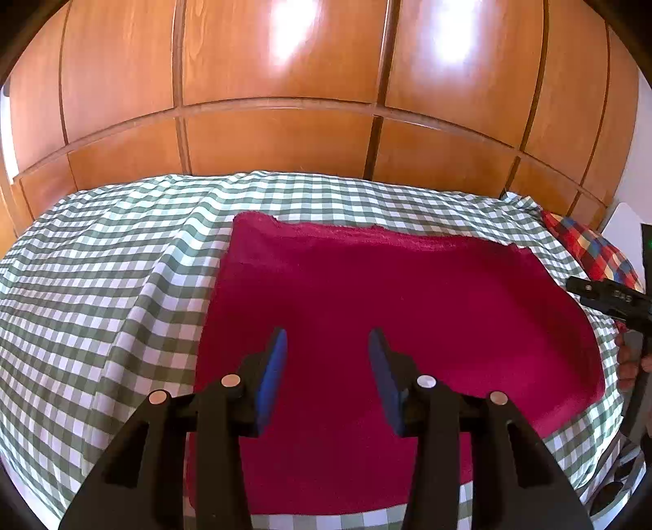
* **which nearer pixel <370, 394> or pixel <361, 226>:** pixel <370, 394>
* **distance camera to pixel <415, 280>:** 22.6 centimeters
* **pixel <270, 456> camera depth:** 12.3 centimeters
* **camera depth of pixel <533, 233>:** 39.8 centimeters
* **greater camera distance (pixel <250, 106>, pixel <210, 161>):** pixel <210, 161>
